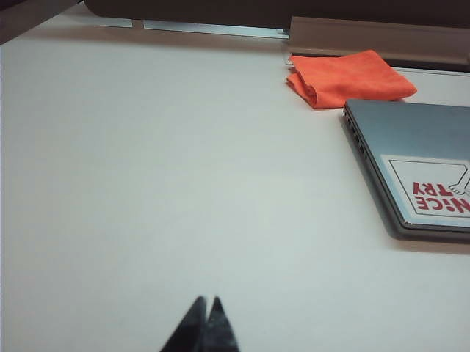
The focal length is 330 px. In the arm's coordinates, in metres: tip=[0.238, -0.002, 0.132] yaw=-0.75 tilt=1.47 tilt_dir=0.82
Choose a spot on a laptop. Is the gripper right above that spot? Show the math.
Laptop: pixel (418, 168)
Where the gripper would land: below the image
Error right in the image ≈ 0.185 m
Error up in the image ≈ 0.221 m
Image right, in the arm's axes = (cos(yaw), sin(yaw)) = (cos(-0.75), sin(-0.75)) = (0.732, -0.682)
Image up, in the arm's axes = (-sin(yaw), cos(yaw)) = (0.682, 0.732)
Move = error right * image right + error up * image up = 0.185 * (0.732, -0.682) + 0.221 * (0.682, 0.732) = (0.286, 0.036) m
New position = tip + move = (0.238, -0.002) + (0.286, 0.036) = (0.524, 0.034) m
Length of the move = sqrt(0.286^2 + 0.036^2) = 0.288 m
Lined up (within 0.02 m)? 0.288 >= 0.02, so no
